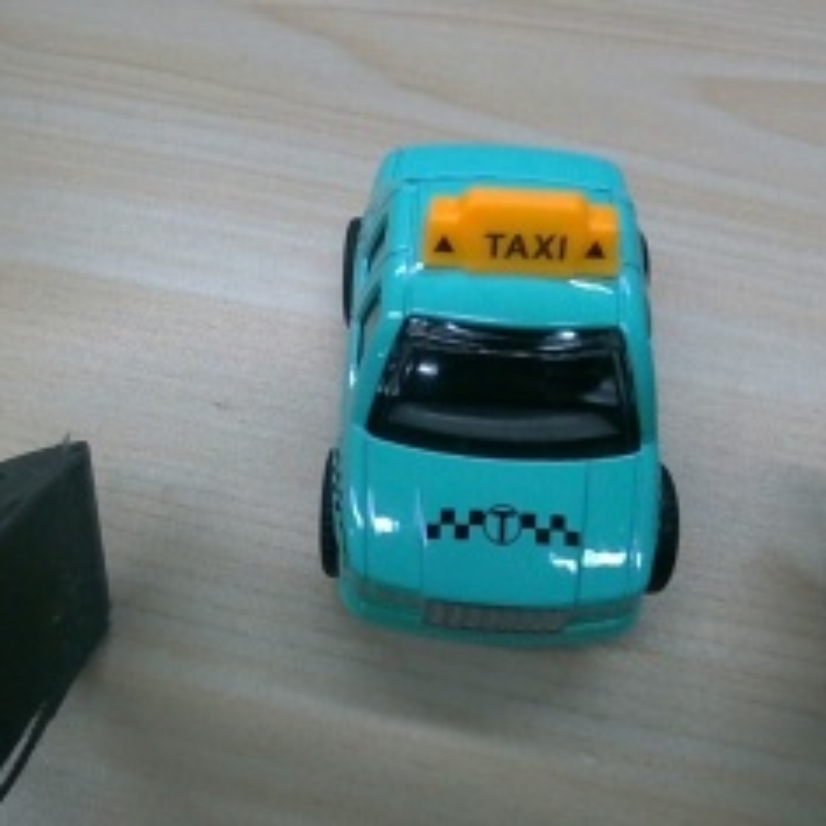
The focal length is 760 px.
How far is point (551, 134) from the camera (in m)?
0.14
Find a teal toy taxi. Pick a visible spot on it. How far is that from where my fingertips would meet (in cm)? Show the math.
Where the fingertips would meet: at (461, 463), depth ~ 11.2 cm
Teal toy taxi: at (498, 495), depth ~ 7.0 cm
Ahead = object depth - fingertip depth = 7.0 - 11.2 = -4.2 cm
Right of the fingertips ~ 0.0 cm
Down from the fingertips ~ 0.0 cm
Straight-line distance = sqrt(ahead**2 + right**2 + down**2) = sqrt((-4.2)**2 + 0.0**2 + 0.0**2) = 4.2 cm
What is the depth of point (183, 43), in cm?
14.9
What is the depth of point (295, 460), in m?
0.11
